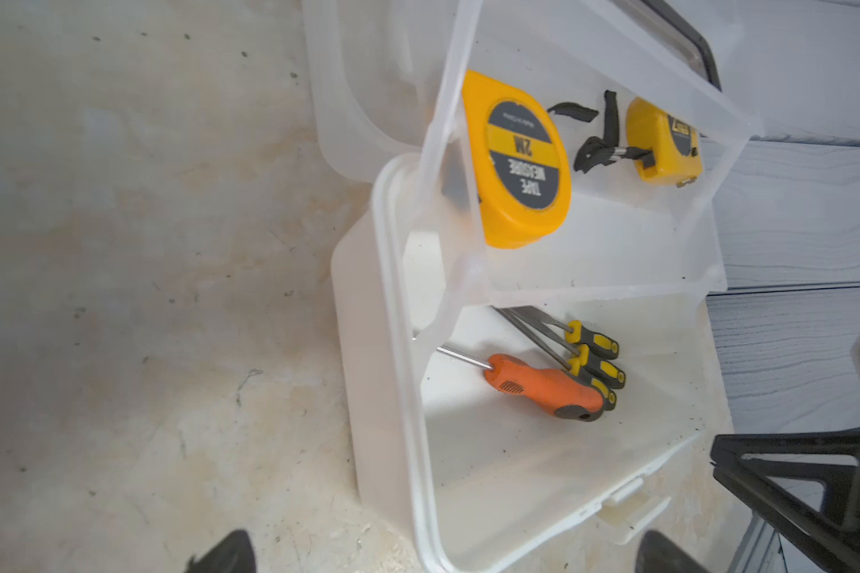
sideways offset of the yellow tape measure at column 521, row 165 from fingertips:
right: 3.4 cm
approach-axis distance from the gripper tips to the yellow tape measure at column 521, row 165:
9.0 cm
